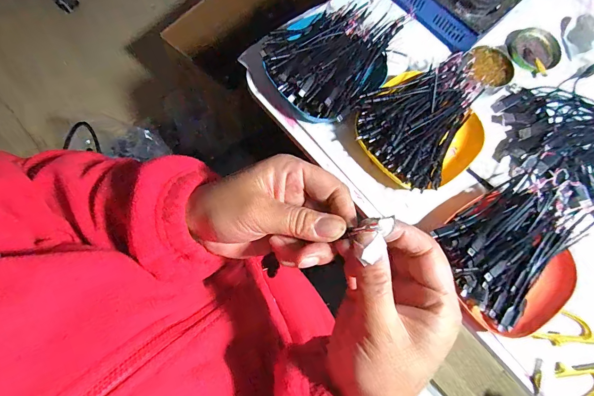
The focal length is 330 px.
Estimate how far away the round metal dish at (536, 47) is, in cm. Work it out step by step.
Edges: (506, 49), (561, 49)
True size ≈ 7.8 cm
Size in the image = 561 - 506 = 55 px
Depth = focal length × true size / size in the image = 330 × 7.8 / 55 = 46.8 cm
